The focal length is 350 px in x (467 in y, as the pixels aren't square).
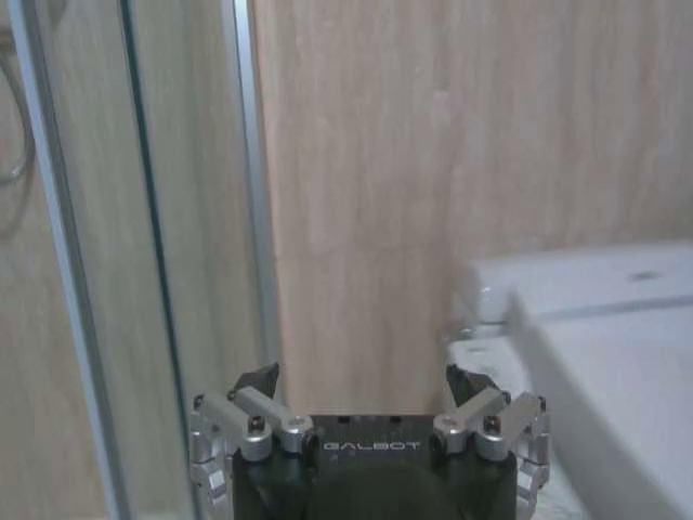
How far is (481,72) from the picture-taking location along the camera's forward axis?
681 millimetres

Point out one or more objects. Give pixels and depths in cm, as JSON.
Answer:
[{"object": "lid", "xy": [606, 368], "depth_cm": 40.2}]

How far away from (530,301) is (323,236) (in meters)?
0.401

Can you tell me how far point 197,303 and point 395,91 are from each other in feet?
1.693

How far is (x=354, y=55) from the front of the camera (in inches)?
26.92

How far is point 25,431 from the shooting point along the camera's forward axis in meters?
0.759

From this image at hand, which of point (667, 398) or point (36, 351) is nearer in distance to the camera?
point (667, 398)

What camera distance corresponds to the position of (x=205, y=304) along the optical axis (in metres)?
0.722

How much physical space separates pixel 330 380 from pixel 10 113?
0.744 m

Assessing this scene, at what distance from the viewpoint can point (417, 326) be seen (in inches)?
29.99

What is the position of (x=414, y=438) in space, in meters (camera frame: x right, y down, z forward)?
(0.024, 0.048, 0.132)

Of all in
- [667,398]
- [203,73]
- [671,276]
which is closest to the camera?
[667,398]

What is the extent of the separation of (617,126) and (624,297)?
14.59 inches

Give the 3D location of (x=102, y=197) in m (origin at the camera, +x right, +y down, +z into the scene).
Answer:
(-0.502, -0.106, 0.700)

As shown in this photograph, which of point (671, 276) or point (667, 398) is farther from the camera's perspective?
point (671, 276)

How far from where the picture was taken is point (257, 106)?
0.676m

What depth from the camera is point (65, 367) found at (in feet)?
2.434

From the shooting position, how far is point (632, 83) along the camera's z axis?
0.693m
